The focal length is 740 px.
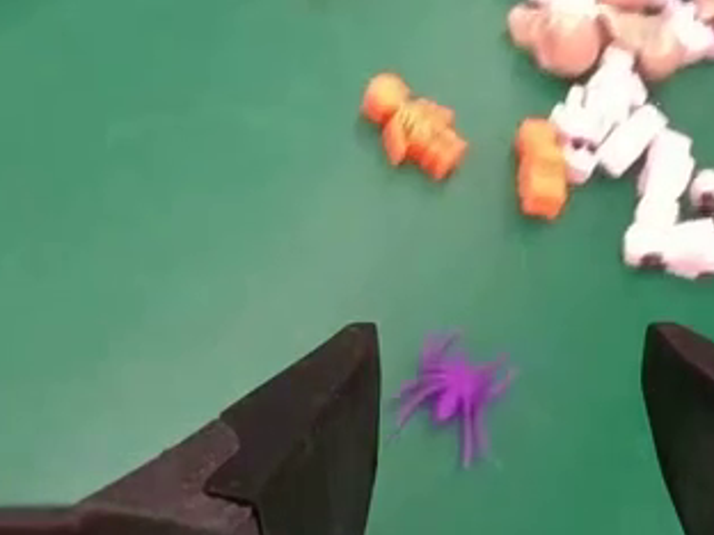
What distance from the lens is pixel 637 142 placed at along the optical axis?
22.2 centimetres

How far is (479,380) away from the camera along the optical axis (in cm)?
18.0

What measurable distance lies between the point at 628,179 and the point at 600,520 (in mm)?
107

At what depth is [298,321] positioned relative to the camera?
179mm

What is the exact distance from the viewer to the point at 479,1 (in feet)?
0.840

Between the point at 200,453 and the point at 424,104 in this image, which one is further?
the point at 424,104

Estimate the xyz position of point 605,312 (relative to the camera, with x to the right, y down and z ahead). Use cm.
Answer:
(6.8, 1.2, 19.7)

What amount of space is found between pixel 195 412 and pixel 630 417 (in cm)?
10.4

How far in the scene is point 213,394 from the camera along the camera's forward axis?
16.7 centimetres

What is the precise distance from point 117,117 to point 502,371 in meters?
0.119

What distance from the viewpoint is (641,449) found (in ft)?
0.585

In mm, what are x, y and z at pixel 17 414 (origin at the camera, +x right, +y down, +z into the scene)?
(-67, 29, 157)

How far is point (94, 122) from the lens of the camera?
197mm

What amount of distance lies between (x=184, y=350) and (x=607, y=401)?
4.06 inches

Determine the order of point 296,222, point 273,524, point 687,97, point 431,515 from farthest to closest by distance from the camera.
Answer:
point 687,97, point 296,222, point 431,515, point 273,524

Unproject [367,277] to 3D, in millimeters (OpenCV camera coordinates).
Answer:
(3, 2, 189)

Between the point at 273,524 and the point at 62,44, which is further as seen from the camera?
the point at 62,44

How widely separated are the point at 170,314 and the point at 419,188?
7.5 centimetres

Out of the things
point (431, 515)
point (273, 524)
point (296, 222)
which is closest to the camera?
point (273, 524)

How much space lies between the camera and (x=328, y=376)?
0.289 ft

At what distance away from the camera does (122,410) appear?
0.530ft

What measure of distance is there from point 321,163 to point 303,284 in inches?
1.52
